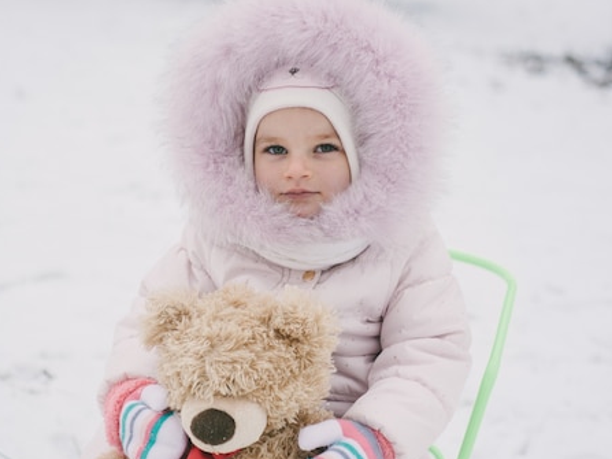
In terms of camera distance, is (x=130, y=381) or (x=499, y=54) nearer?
(x=130, y=381)

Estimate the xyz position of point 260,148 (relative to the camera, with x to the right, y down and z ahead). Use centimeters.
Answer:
(-10, -17, 141)

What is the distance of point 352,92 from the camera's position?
1.39m

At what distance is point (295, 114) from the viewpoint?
4.45ft

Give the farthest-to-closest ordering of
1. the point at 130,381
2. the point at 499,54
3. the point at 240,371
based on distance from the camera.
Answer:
the point at 499,54 > the point at 130,381 > the point at 240,371

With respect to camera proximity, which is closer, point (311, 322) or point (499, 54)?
point (311, 322)

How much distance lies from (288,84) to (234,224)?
308 mm

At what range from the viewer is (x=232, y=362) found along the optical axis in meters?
1.04

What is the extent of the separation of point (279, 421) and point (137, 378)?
14.0 inches

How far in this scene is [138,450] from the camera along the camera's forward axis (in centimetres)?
112

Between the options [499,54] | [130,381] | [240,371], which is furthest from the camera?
[499,54]

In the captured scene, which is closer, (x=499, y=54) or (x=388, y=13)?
(x=388, y=13)

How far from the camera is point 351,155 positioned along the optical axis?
140cm

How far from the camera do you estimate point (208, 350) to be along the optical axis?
1055 mm

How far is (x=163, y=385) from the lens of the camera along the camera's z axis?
3.80 ft

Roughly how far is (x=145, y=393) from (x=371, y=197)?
1.87 feet

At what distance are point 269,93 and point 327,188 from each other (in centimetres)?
23

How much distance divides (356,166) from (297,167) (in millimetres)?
145

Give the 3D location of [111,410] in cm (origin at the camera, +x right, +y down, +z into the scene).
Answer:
(-37, 34, 124)

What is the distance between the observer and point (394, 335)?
55.4 inches

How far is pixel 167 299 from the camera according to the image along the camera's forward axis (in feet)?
3.71

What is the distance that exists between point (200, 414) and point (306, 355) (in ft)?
0.65

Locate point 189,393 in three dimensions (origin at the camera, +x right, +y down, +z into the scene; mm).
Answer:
(-185, 261, 1055)
